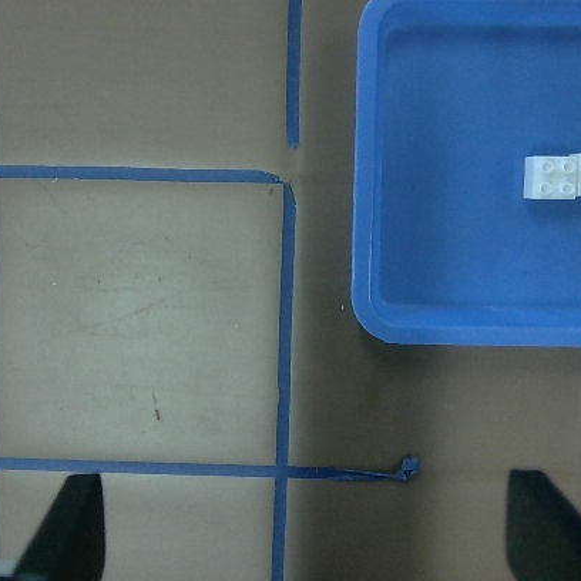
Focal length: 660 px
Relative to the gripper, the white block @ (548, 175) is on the right.
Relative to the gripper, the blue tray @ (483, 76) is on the right.
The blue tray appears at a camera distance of 50.5 cm.
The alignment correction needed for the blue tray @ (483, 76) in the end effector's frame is 15.8 cm to the right and 14.4 cm up.
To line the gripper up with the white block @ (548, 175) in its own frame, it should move 20.2 cm to the right and 6.9 cm up.
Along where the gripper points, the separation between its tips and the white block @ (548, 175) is 34.3 cm.
